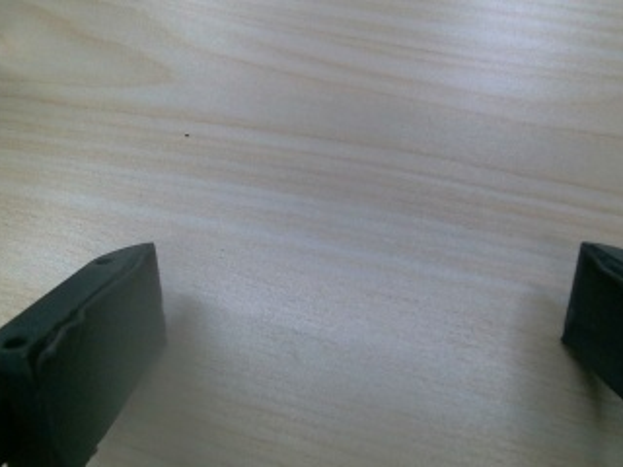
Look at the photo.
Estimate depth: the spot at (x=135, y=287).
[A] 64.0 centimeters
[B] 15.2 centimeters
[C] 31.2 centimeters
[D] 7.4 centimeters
[D] 7.4 centimeters
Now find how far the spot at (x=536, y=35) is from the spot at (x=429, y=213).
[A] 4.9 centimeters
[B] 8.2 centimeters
[B] 8.2 centimeters
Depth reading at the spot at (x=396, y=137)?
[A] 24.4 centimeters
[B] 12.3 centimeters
[B] 12.3 centimeters
